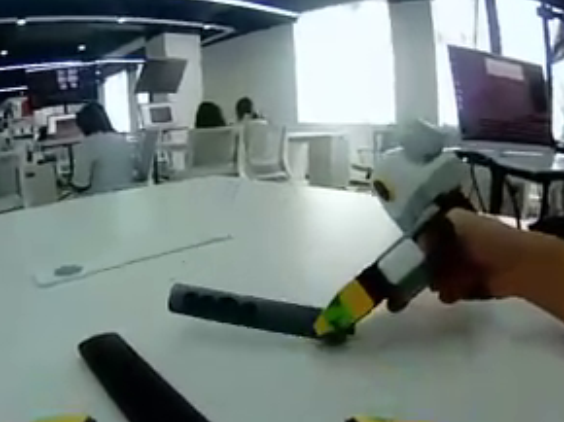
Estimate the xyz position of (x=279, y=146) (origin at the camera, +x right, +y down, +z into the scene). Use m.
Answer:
(-0.018, -0.579, 3.680)

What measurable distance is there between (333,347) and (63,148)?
3357 millimetres

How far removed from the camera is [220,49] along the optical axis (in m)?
6.38

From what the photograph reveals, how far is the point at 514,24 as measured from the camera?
3527mm

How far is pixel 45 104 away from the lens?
2953 millimetres

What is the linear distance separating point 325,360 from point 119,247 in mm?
397

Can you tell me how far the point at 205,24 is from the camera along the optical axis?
569.6 centimetres

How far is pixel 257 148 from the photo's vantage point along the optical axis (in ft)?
11.08

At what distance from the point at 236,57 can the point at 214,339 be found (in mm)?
6460

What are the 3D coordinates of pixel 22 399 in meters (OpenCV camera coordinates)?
(-0.177, 0.131, 0.221)

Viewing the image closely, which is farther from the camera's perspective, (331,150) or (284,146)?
(331,150)

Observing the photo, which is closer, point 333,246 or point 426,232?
point 426,232

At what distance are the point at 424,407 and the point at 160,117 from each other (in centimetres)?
372.3

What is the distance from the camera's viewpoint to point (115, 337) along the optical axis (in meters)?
0.29

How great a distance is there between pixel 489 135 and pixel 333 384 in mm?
802

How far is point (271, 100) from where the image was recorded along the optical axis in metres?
5.95

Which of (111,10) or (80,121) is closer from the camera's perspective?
(80,121)

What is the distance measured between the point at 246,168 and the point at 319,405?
3.10m

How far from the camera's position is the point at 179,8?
520.5 centimetres

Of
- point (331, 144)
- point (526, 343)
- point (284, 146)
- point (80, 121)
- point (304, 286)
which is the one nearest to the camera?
point (526, 343)

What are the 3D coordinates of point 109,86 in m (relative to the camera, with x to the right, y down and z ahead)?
(-2.648, -2.029, 5.869)

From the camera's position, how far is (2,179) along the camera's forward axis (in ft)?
6.91

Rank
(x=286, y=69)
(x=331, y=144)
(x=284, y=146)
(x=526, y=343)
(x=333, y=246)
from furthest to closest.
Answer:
(x=286, y=69)
(x=331, y=144)
(x=284, y=146)
(x=333, y=246)
(x=526, y=343)
